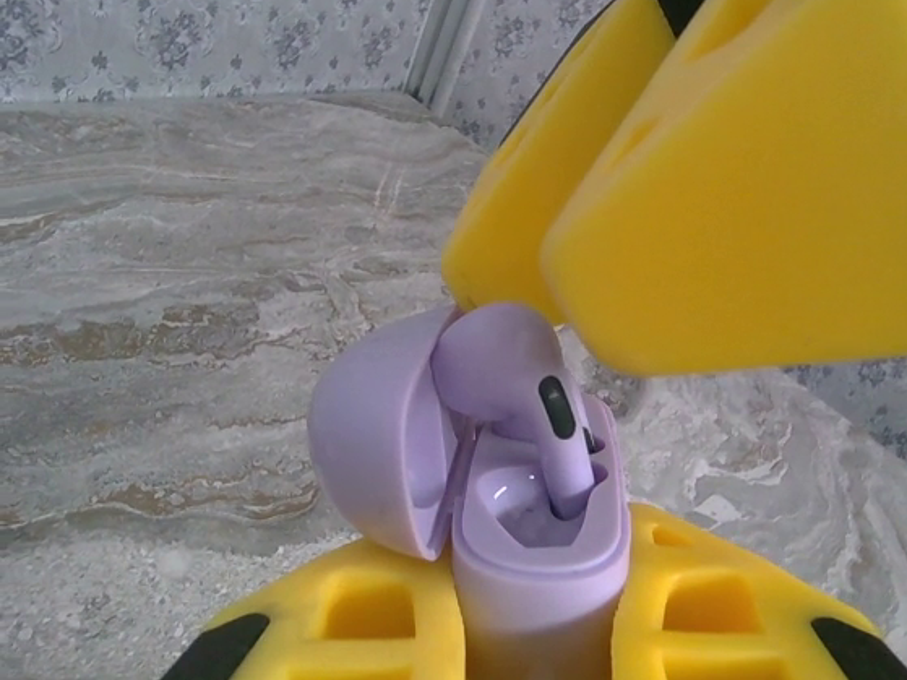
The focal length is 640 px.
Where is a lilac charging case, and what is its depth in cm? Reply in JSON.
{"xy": [416, 476], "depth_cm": 6.7}
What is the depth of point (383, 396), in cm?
6.6
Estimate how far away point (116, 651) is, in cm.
21.7
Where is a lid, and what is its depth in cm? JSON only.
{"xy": [383, 440], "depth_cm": 6.3}
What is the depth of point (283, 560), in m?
0.265
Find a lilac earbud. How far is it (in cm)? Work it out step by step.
Location: (498, 370)
Edges: (455, 322), (588, 453)
Apparent size = sqrt((588 - 455)**2 + (453 - 322)**2) = 187 px
Physical size ~ 2.3 cm
Distance from the camera = focal length * physical size / apparent size = 640 * 2.3 / 187 = 7.9 cm
